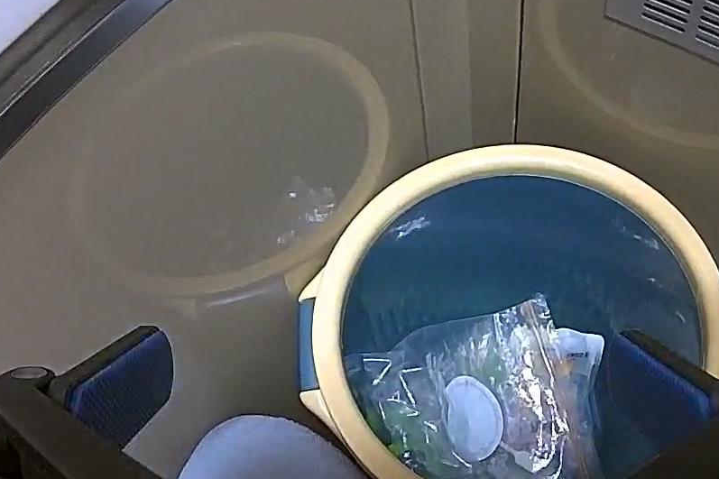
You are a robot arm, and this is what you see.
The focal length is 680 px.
### Is the breadth of the white round lid at <474, 409> smaller than 0.1 meters?
Yep.

### Next, the distance between the round bin at <598, 173> and the white round lid at <474, 409>. (Unit: metres) No need to be exact.
Somewhere around 0.24 meters.

### Is the white round lid at <474, 409> or the round bin at <598, 173> the nearer one?
The round bin is nearer the lens.

